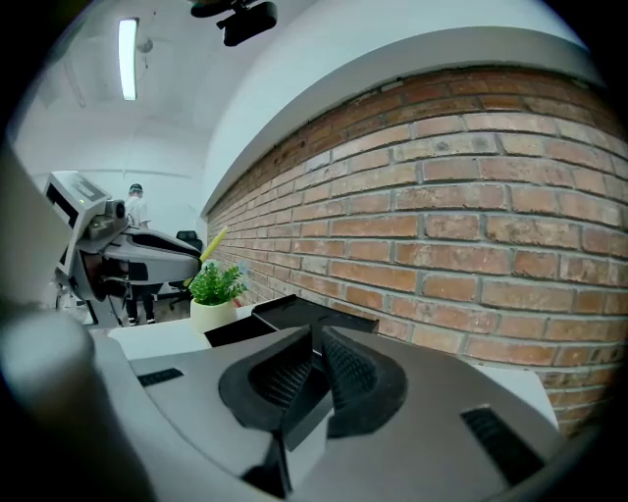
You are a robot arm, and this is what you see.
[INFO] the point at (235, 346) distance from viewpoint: 7 cm
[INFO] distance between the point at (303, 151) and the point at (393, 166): 37 cm
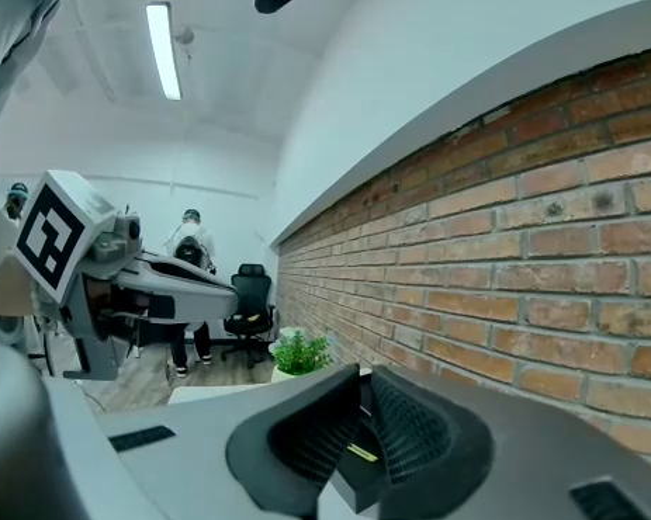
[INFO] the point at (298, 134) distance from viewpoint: 187 cm
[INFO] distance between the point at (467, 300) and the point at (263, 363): 261 cm
